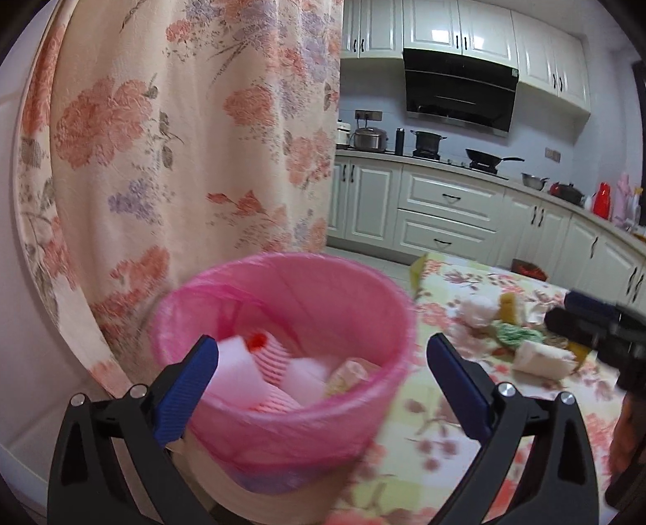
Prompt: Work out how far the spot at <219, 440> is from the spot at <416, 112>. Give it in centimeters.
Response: 233.4 cm

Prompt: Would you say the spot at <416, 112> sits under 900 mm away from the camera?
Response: no

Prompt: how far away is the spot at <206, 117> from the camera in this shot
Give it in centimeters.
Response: 28.7 cm

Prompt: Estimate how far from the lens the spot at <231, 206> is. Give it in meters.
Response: 0.371 m

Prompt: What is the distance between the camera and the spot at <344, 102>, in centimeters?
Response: 206.9 cm

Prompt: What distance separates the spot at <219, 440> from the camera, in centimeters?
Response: 15.0 cm

